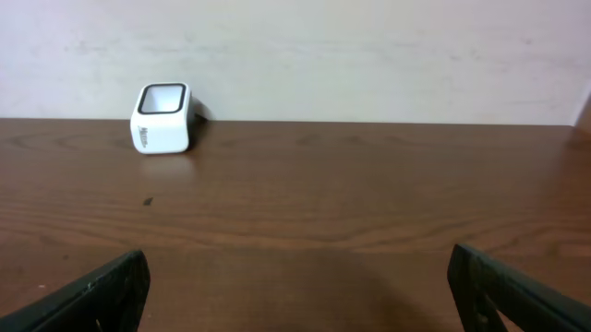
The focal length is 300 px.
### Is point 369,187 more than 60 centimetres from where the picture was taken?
no

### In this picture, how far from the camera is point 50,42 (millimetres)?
552 millimetres

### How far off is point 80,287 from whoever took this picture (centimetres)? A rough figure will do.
7 centimetres

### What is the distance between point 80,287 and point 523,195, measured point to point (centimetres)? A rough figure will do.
49 centimetres

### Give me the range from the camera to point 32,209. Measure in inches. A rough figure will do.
15 inches

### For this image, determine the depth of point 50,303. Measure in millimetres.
65 millimetres

